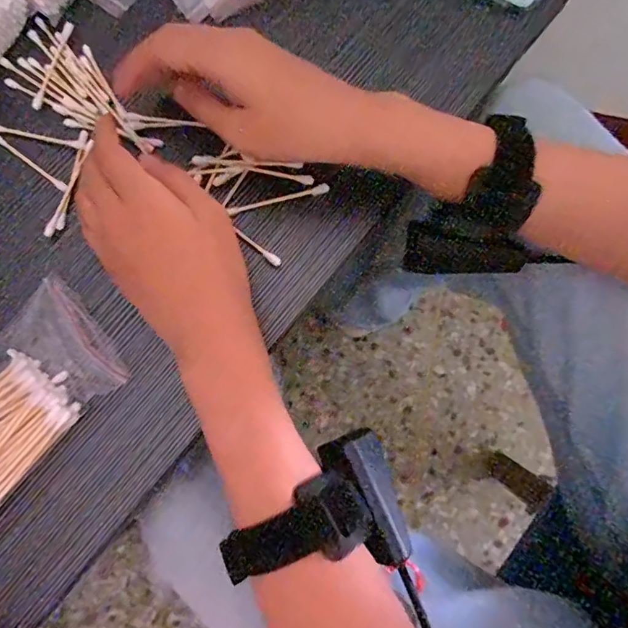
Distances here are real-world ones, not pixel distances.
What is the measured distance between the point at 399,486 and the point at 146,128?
24.88 inches

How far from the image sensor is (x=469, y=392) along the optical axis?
31.32 inches

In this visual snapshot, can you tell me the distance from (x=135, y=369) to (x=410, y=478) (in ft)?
1.905

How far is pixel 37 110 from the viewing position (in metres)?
0.299

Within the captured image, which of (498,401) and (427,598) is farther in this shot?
(498,401)

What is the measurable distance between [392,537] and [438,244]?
17.3cm

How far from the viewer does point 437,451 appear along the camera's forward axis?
30.09 inches

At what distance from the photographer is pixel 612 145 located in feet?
1.085

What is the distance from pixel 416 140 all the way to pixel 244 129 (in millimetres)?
90

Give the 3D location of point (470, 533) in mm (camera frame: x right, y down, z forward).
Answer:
(225, 320, 751)

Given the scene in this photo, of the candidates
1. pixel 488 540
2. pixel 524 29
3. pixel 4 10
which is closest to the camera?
pixel 4 10

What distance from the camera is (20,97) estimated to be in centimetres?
30.0

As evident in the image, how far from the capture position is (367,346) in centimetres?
78.6

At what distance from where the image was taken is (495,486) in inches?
29.93

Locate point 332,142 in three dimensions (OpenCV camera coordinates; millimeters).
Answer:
(9, -91, 251)

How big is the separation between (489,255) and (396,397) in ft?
1.638

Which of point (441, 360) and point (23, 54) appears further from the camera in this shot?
point (441, 360)

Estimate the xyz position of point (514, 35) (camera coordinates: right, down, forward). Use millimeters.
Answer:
(137, -193, 336)

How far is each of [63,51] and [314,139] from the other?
203 millimetres

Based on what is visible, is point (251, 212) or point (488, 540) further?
point (488, 540)

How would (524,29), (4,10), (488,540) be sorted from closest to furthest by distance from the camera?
(4,10) → (524,29) → (488,540)

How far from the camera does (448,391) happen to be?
79.3 cm

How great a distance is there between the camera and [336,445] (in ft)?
0.907
